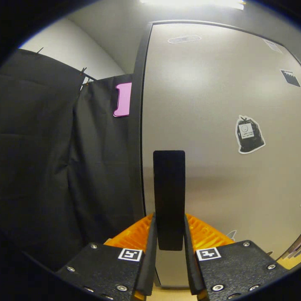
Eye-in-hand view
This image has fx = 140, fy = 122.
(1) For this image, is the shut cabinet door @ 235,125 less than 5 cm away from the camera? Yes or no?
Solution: no
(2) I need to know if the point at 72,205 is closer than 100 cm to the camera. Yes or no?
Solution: yes
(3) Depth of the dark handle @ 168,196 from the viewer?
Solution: Seen from the camera, the dark handle @ 168,196 lies at a depth of 11.7 cm.
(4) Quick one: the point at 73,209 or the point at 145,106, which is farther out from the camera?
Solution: Between the point at 145,106 and the point at 73,209, the greater distance from the camera belongs to the point at 73,209.
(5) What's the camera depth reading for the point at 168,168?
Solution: Measured from the camera, the point at 168,168 is 11.6 cm away.
